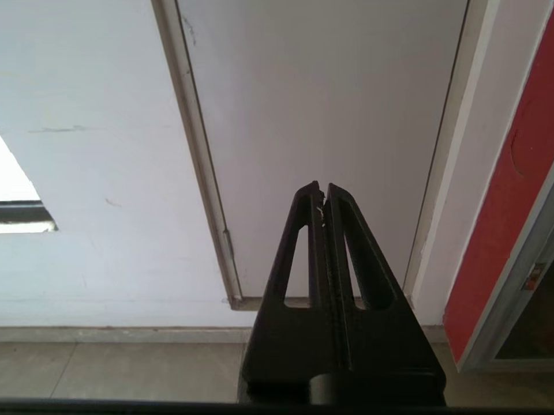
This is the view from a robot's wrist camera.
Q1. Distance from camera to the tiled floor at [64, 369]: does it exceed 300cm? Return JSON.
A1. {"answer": false}

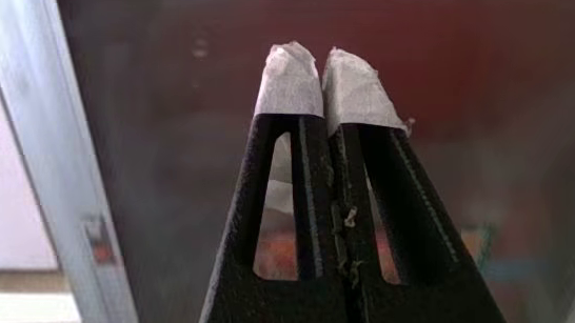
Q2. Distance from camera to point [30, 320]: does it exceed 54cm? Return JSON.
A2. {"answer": true}

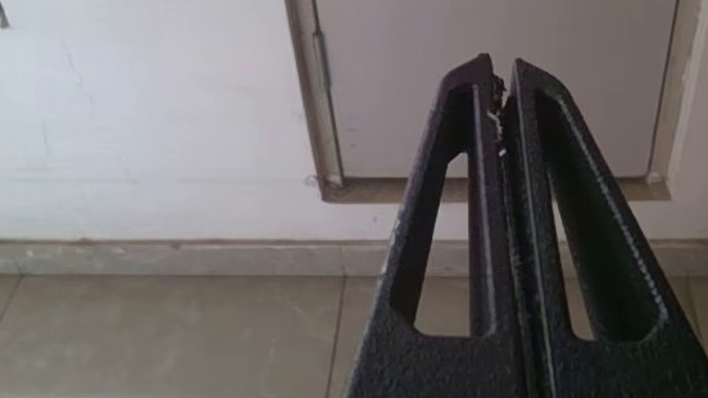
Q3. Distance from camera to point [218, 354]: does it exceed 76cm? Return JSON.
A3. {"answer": true}

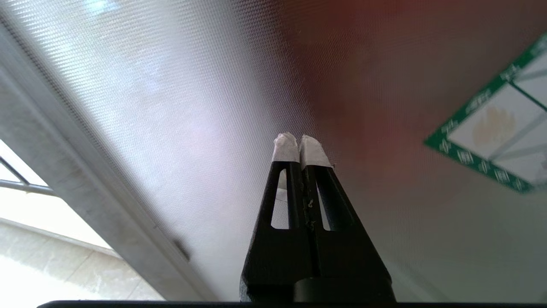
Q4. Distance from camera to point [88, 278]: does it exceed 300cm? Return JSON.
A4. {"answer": false}

